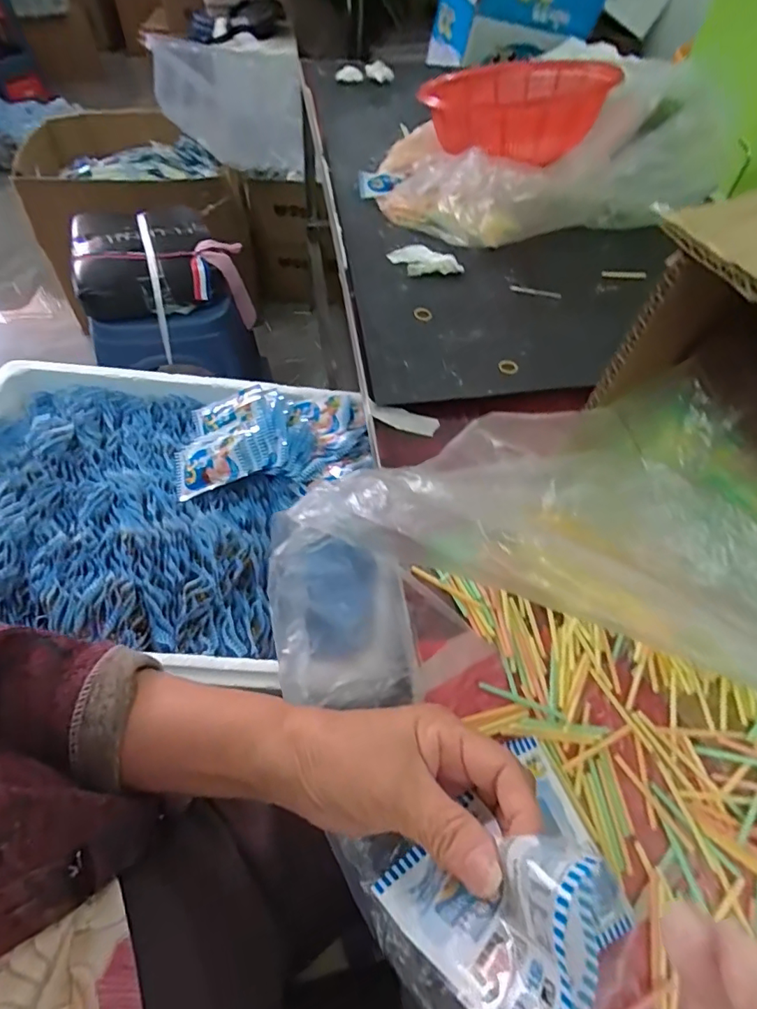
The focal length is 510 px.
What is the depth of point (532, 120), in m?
0.701
